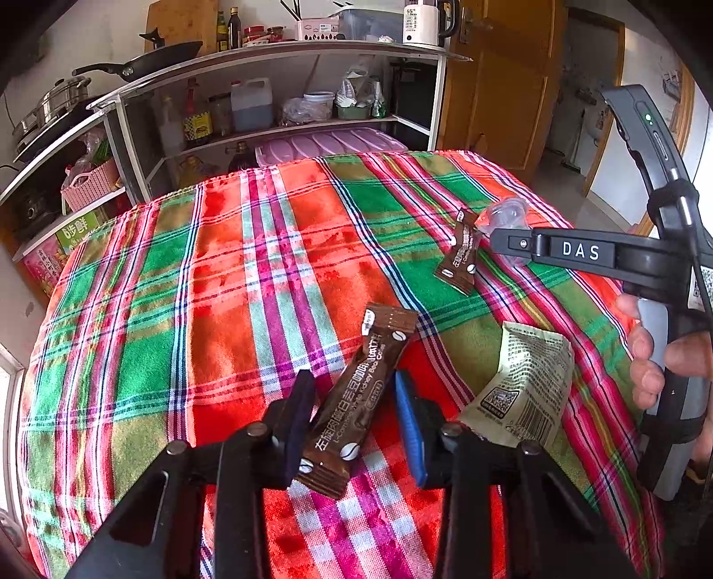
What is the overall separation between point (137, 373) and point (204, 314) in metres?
0.06

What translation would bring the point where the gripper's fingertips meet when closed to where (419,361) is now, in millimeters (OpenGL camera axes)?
(34, 7, -2)

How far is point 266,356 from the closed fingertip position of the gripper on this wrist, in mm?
44

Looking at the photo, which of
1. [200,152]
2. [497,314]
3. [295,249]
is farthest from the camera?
[200,152]

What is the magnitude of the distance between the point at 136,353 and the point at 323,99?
3.592 feet

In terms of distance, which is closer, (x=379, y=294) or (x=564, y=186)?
(x=379, y=294)

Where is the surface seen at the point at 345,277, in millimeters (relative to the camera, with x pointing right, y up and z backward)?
(-4, 18, -166)

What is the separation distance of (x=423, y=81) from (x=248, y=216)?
112.4 centimetres

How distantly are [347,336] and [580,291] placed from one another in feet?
0.64

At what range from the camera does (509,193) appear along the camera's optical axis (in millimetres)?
261

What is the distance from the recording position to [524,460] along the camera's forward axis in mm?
59

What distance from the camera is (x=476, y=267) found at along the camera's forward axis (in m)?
0.18

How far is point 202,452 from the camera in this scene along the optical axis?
67 mm

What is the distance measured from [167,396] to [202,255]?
109 mm

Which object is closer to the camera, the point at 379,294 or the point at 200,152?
the point at 379,294

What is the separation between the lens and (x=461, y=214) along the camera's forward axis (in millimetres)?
211

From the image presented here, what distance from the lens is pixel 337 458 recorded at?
93mm

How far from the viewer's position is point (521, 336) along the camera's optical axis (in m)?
0.13

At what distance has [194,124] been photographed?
0.71m

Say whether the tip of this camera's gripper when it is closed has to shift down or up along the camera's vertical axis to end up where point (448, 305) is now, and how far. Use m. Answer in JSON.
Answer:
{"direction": "up", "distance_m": 0.035}

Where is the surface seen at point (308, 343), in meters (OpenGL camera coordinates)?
(-0.022, -0.018, -0.136)

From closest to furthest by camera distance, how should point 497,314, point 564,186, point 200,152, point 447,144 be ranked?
point 497,314, point 200,152, point 447,144, point 564,186

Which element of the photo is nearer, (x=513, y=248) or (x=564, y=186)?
(x=513, y=248)

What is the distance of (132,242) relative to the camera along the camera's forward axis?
197 mm

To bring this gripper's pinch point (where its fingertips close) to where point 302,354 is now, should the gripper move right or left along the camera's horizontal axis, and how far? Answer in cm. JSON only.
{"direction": "left", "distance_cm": 2.4}

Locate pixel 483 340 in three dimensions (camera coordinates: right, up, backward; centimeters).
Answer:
(7.3, -1.9, -14.0)

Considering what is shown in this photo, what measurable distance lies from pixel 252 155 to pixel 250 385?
1100mm
